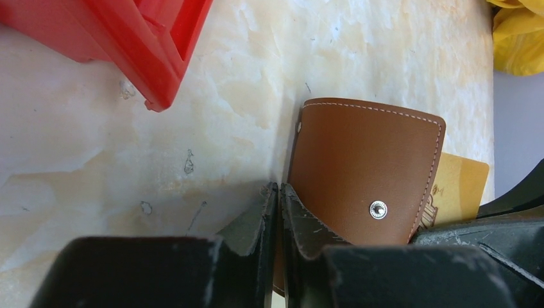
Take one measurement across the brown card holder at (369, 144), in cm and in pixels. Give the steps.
True span ≈ 7.1 cm
Opposite edges: (293, 158), (431, 187)
Apparent span = √((431 - 293)² + (187 - 158)²) = 141 px
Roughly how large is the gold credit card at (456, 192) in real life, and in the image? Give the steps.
True span ≈ 3.5 cm
Opposite edges: (447, 223), (467, 158)
Apparent span = √((467 - 447)² + (223 - 158)²) = 68 px
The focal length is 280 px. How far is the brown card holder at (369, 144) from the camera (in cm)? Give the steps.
Distance from the camera = focal length × true span / apparent span = 280 × 7.1 / 141 = 14.1 cm
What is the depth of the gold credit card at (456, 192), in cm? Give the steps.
Distance from the camera = focal length × true span / apparent span = 280 × 3.5 / 68 = 14.4 cm
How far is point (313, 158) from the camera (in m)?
0.15
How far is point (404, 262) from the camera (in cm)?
3.2
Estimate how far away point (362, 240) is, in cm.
13.6
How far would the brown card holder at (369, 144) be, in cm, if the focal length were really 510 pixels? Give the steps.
Distance from the camera = focal length × true span / apparent span = 510 × 7.1 / 141 = 25.7 cm
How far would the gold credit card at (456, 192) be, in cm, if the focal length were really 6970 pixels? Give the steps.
Distance from the camera = focal length × true span / apparent span = 6970 × 3.5 / 68 = 358.8 cm
